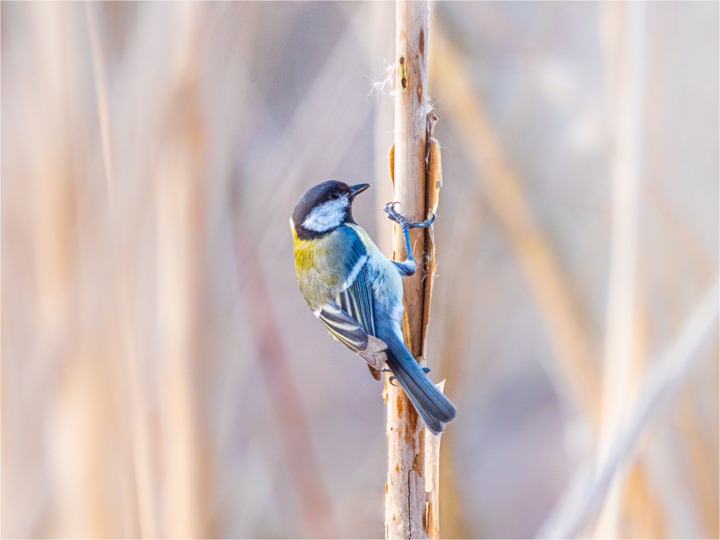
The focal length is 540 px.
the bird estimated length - 0.13 metres.
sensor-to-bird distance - 0.25 metres.
